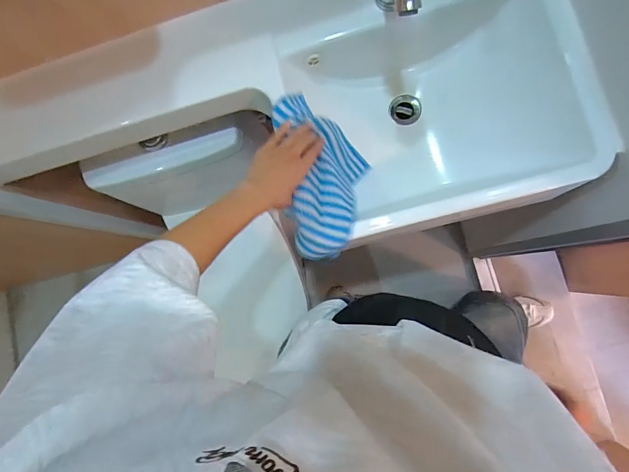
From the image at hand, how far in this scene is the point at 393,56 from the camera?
2.192 feet

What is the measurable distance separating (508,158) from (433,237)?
0.75 m

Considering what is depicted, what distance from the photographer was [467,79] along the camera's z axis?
2.105 ft

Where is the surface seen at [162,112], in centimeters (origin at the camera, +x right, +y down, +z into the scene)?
(-29.3, -23.8, 70.2)

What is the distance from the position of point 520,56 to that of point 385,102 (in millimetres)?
228

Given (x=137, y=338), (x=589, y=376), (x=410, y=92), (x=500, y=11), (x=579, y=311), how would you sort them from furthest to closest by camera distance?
(x=579, y=311) → (x=589, y=376) → (x=410, y=92) → (x=500, y=11) → (x=137, y=338)

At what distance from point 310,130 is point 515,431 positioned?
471 millimetres

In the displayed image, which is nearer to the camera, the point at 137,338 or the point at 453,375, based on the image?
the point at 137,338

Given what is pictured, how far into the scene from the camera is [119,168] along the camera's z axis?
77.1cm

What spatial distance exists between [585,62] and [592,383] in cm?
108.3

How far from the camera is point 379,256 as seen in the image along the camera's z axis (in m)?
1.40

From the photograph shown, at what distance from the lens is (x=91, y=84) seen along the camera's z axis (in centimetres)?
66.6

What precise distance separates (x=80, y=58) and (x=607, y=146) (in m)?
0.84

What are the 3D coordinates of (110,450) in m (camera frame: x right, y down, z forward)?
(-0.108, 0.114, 0.194)

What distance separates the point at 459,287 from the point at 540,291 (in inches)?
10.11

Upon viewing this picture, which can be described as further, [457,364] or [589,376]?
[589,376]

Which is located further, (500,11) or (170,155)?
(170,155)

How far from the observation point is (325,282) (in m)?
1.38

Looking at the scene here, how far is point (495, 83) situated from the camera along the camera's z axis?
0.61 m

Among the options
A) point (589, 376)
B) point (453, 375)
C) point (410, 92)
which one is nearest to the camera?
point (453, 375)

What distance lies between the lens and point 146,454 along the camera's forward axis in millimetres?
200

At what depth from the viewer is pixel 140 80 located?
668mm

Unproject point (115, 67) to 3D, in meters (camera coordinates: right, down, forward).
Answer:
(-0.357, -0.302, 0.655)
